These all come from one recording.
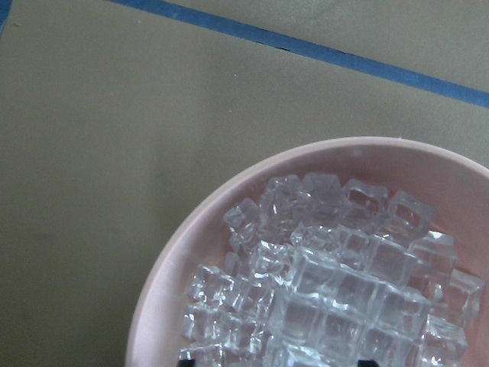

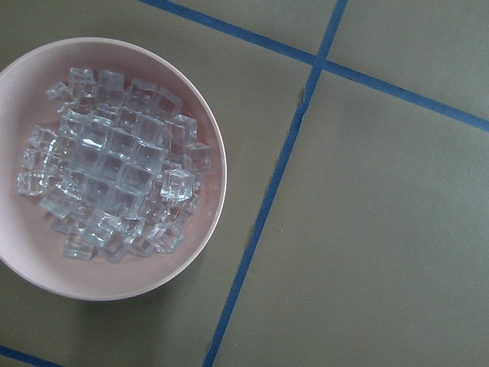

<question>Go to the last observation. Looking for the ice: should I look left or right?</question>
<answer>left</answer>
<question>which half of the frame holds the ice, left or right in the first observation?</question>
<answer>right</answer>
